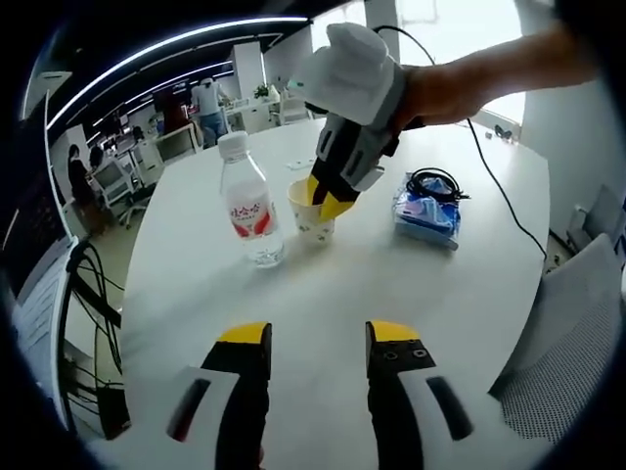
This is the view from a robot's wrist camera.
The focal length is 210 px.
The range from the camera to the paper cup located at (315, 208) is 9.3 inches.
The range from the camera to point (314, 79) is 4.4 inches.
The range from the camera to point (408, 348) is 3.0 inches.
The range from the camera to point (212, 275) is 10.5 inches.
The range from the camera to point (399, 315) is 8.0 inches.
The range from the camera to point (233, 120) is 105.8 inches.
